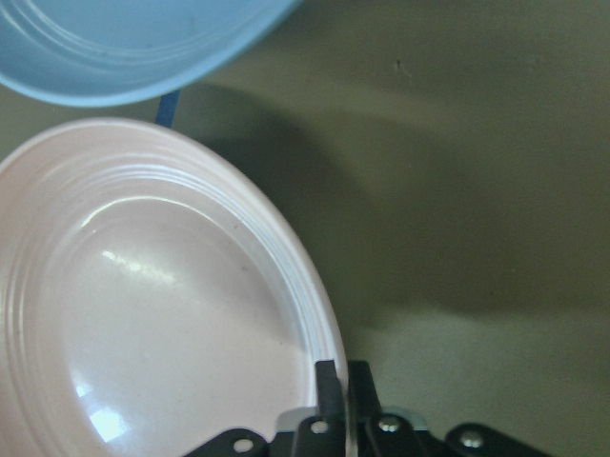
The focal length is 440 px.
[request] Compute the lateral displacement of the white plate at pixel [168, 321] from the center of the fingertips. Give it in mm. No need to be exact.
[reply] Left 75mm
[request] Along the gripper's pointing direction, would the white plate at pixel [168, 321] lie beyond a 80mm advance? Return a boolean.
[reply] False
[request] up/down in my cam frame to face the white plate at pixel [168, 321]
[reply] Up
